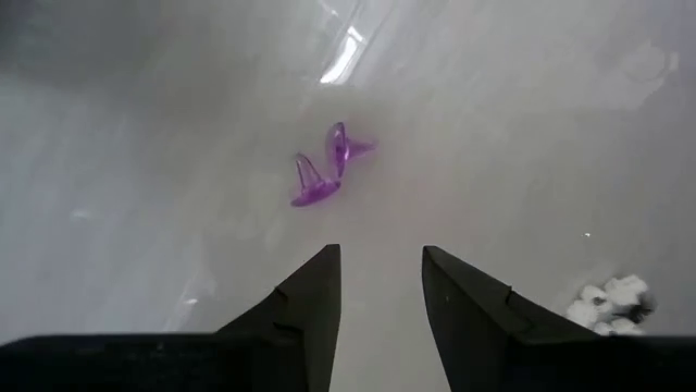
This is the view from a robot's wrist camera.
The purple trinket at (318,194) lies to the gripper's left.
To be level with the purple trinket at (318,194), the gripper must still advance 65 mm.
